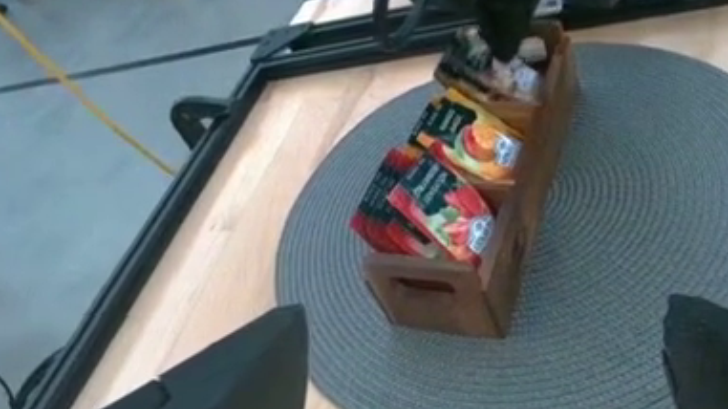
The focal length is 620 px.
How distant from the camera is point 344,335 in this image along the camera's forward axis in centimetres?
40.8

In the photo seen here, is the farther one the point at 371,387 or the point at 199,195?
the point at 199,195

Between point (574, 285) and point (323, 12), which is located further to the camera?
point (323, 12)

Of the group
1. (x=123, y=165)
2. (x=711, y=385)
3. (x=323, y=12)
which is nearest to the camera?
(x=711, y=385)

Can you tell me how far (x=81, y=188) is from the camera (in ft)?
8.414

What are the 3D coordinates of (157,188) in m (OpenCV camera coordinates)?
(-0.751, -0.060, 2.351)

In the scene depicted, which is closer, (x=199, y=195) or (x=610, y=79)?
(x=610, y=79)

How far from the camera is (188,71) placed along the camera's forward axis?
9.884 ft

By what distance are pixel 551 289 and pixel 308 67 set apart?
0.404m

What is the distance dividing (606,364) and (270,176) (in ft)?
1.134

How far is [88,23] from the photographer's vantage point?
4069mm

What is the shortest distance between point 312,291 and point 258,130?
24.3cm

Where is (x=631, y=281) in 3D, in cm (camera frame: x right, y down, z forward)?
(15.8, 4.6, 35.2)

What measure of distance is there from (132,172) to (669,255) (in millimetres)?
2408

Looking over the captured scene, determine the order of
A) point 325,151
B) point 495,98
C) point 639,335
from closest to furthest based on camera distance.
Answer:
1. point 639,335
2. point 495,98
3. point 325,151

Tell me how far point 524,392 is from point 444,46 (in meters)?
0.379

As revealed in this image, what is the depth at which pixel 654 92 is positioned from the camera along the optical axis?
0.453 meters

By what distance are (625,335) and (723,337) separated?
27.2 centimetres

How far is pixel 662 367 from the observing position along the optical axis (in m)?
0.310

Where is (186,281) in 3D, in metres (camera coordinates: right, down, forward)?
(-0.141, 0.062, 0.513)

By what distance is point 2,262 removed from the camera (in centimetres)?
237.6

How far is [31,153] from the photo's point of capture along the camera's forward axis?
2966mm

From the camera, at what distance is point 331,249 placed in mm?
471
